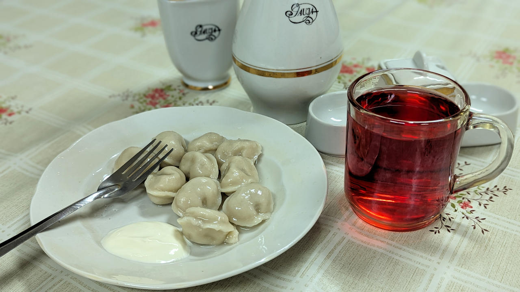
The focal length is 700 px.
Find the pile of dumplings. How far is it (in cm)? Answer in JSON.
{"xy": [207, 185], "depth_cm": 46.6}
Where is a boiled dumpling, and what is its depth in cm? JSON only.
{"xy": [207, 226], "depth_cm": 43.2}
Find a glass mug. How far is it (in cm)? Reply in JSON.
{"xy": [410, 146], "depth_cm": 41.6}
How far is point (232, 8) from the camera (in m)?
0.605
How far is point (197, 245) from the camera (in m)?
0.441
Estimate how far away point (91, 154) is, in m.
0.511
